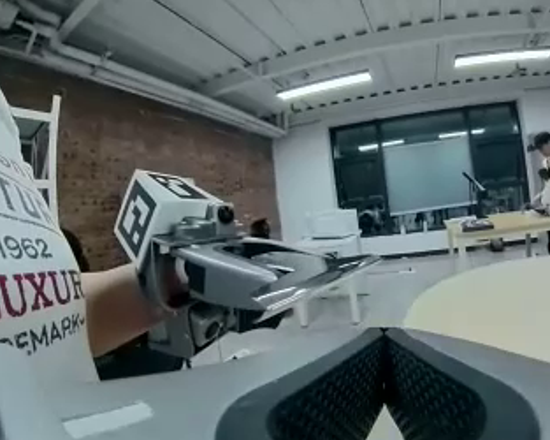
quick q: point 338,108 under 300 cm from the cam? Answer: no
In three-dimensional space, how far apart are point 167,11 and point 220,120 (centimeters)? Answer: 196 cm
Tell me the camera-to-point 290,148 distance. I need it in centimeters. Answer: 487 cm
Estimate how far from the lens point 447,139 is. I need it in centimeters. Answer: 360 cm
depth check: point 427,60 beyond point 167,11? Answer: yes
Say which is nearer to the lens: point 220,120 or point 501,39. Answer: point 501,39
